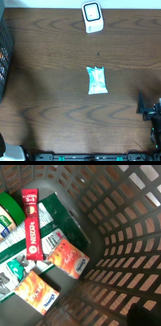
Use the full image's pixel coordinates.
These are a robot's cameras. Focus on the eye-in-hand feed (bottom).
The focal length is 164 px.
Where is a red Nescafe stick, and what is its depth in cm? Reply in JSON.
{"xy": [33, 223], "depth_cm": 33.8}
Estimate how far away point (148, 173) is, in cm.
21.0
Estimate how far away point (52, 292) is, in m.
0.316
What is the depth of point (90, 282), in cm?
31.0
